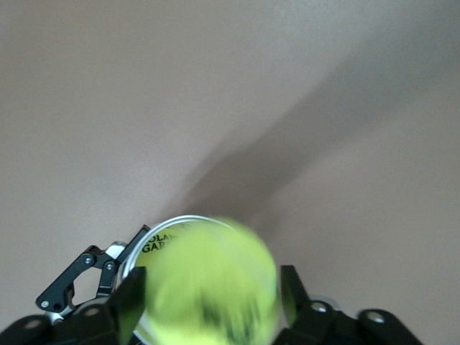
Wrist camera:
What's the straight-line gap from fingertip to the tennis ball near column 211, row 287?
Approximately 21 millimeters.
